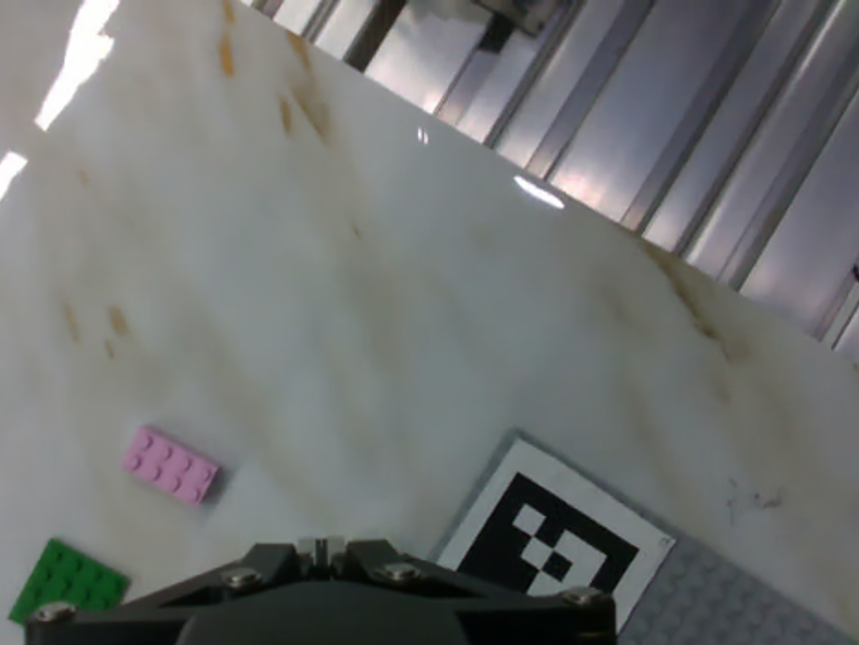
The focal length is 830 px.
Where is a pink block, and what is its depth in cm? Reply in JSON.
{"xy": [174, 467], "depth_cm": 29.4}
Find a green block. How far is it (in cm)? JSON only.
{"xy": [70, 581], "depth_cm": 29.9}
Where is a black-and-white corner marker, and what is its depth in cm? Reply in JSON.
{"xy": [553, 535], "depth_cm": 29.6}
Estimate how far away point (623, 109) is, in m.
0.309
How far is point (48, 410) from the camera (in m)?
0.306
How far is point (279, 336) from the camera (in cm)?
30.5
